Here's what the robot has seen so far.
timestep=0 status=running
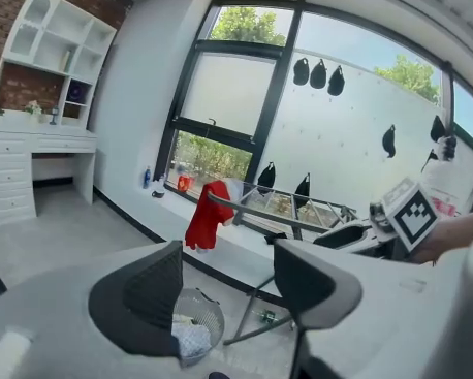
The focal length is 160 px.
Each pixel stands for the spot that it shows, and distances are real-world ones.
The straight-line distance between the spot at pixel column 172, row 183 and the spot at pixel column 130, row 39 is 5.8 ft.
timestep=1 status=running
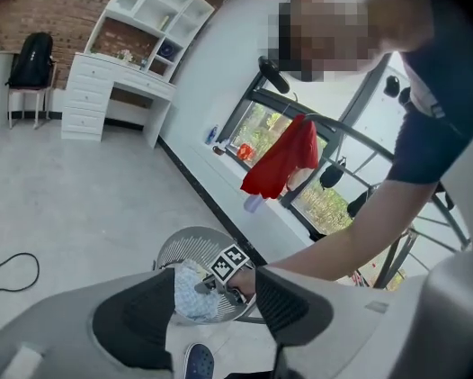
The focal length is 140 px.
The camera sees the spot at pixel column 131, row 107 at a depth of 4.5 ft.
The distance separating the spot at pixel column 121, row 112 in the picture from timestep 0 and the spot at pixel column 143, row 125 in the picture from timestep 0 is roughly 1.3 ft.
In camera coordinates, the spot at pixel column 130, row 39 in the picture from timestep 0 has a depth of 3.5 ft.
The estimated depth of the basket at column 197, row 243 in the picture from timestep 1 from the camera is 1.7 ft.
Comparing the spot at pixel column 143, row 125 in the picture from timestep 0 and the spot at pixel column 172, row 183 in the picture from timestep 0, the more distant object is the spot at pixel column 172, row 183 in the picture from timestep 0.
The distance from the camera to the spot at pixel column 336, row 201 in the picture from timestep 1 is 3.1 ft.
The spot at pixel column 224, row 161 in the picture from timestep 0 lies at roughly 4.5 ft from the camera.
